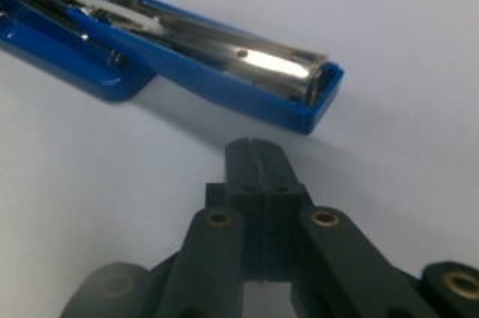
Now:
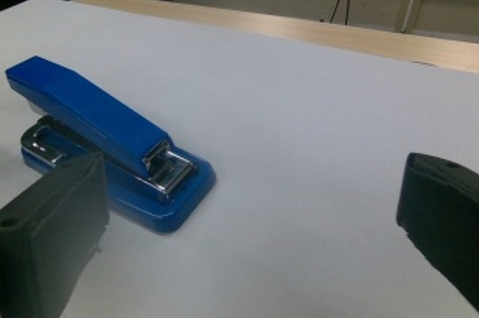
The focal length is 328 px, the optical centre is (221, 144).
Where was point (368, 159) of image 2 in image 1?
[357, 38]
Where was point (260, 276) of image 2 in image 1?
[212, 149]
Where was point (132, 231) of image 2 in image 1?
[79, 100]
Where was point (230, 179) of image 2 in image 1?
hidden
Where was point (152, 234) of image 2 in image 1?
[100, 103]
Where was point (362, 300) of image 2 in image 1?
[320, 177]
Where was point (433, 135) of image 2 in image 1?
[438, 16]
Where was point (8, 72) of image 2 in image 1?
out of view
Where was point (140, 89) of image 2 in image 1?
out of view
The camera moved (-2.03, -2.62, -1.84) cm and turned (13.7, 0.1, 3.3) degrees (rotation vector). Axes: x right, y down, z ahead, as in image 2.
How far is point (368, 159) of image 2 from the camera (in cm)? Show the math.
Match in image 1: (357, 38)
Lens distortion: small
With the camera's turn undone = (357, 38) rotated by (-13.7, -0.1, -3.3) degrees = (346, 113)
Parallax in y = 113 − 159 = -46 px
Pixels from centre = 113 − 144 = -31 px
Depth = (focal length × move down − pixels from centre × move ahead) / parallax = (328 × (-2.62) − (-31) × (-1.84)) / (-46) = (-859.36 − 57.04) / (-46) = -916.4 / (-46) = 19.9 cm
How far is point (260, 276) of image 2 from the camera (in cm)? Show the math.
Match in image 1: (212, 149)
Lens distortion: small
With the camera's turn undone = (212, 149) rotated by (-13.7, -0.1, -3.3) degrees = (214, 230)
Parallax in x = 214 − 260 = -46 px
Pixels from centre = 214 − 221 = -7 px
Depth = (focal length × move right − pixels from centre × move ahead) / parallax = (328 × (-2.03) − (-7) × (-1.84)) / (-46) = (-665.84 − 12.88) / (-46) = -678.72 / (-46) = 14.8 cm
